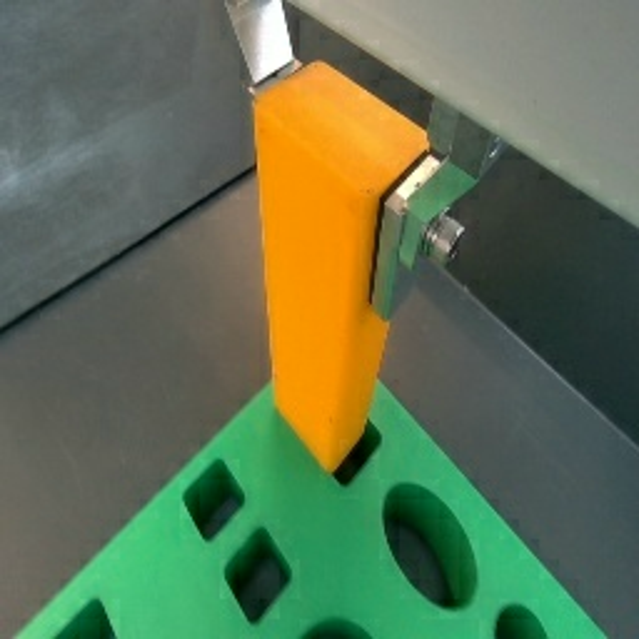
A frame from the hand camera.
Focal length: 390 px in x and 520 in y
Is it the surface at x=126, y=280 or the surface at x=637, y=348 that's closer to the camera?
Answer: The surface at x=637, y=348 is closer.
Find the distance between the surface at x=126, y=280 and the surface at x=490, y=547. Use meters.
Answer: Just about 0.323 meters.
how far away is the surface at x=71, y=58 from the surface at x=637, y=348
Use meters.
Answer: Around 0.488 meters, point to point.
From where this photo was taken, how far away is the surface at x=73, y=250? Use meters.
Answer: It's roughly 0.346 meters from the lens.
